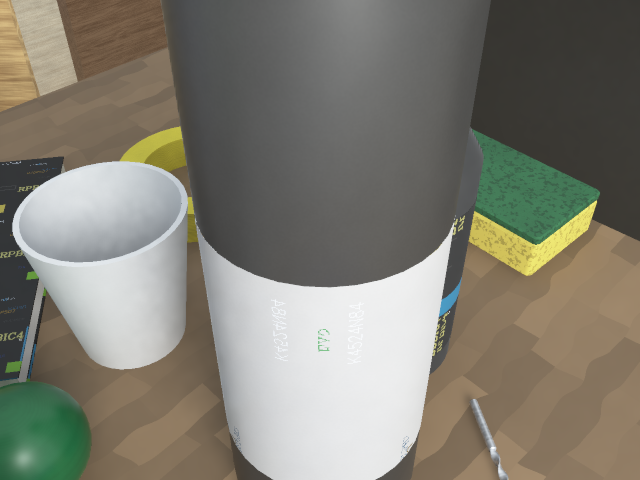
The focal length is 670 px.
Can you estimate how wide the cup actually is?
77 millimetres

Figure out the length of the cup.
109 millimetres

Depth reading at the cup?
376 millimetres

